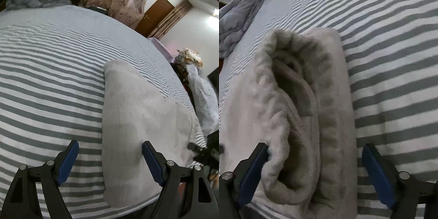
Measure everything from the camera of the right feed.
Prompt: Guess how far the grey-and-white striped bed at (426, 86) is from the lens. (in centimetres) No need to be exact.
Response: 9 cm

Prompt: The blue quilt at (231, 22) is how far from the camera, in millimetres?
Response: 776 mm

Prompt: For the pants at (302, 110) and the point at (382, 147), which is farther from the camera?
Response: the pants at (302, 110)

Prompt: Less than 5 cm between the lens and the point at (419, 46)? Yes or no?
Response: no

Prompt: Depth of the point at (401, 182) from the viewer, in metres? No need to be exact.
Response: 0.06 m

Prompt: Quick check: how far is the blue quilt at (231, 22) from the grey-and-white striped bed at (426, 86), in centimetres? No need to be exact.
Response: 119 cm

